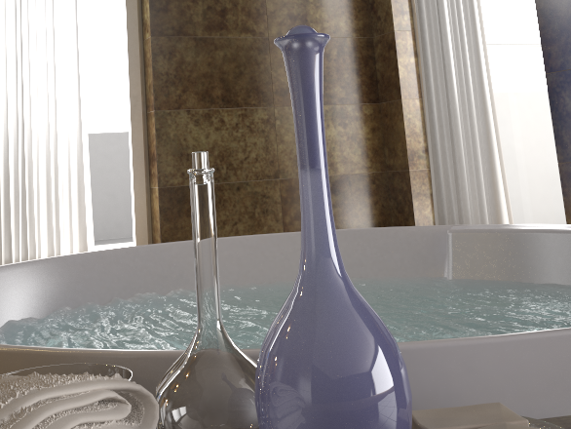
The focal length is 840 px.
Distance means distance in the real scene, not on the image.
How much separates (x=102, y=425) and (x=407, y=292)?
1.66 metres

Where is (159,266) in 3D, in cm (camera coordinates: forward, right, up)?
(255, -37, -15)

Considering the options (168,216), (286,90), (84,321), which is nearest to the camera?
(84,321)

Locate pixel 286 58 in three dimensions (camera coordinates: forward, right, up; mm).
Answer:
(781, 2, 143)

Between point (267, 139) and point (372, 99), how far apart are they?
67 centimetres

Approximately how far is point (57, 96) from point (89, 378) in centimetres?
321

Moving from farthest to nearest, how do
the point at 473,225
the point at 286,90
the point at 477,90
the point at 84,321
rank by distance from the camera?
the point at 286,90 > the point at 477,90 > the point at 473,225 > the point at 84,321

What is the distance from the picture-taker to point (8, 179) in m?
3.62

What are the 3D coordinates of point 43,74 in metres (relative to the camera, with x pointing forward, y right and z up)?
(3.69, -1.08, 0.60)

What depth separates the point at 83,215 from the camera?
3.77 m

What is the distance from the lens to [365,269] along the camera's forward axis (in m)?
2.63

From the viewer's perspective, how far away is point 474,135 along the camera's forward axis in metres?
3.85

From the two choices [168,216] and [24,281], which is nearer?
[24,281]

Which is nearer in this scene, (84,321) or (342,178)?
(84,321)

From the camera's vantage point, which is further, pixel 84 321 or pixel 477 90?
pixel 477 90

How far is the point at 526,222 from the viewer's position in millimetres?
4417

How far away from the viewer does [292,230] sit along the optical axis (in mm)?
4319

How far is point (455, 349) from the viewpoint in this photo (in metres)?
0.99

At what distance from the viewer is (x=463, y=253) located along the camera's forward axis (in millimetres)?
2475

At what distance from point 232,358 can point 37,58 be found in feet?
10.3

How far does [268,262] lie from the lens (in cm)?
266

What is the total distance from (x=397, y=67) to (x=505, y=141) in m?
0.65

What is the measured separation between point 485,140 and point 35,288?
2.21 metres
